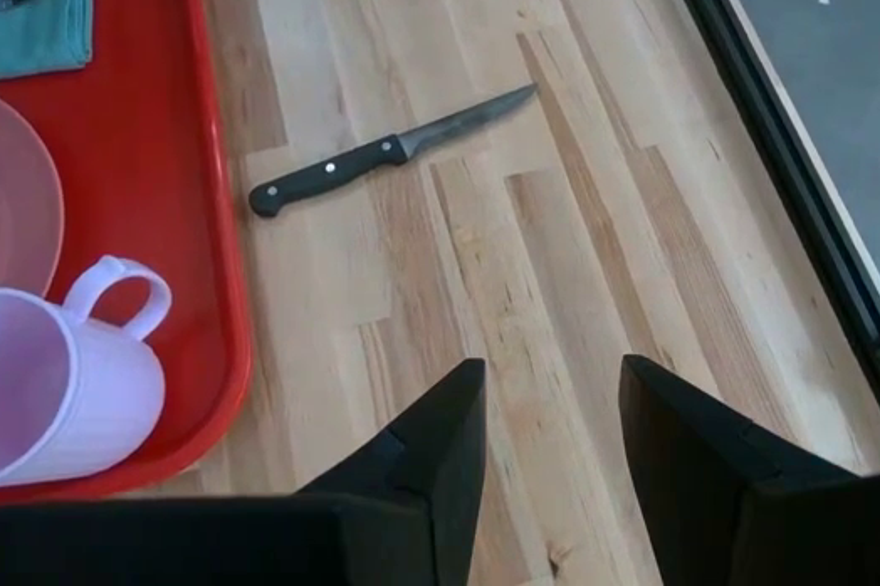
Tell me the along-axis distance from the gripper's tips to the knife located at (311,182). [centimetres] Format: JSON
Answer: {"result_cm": 26}
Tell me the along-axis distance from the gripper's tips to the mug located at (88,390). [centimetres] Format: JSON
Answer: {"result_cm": 11}
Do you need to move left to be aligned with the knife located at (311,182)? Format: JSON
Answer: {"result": true}
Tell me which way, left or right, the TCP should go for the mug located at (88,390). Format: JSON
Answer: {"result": "left"}
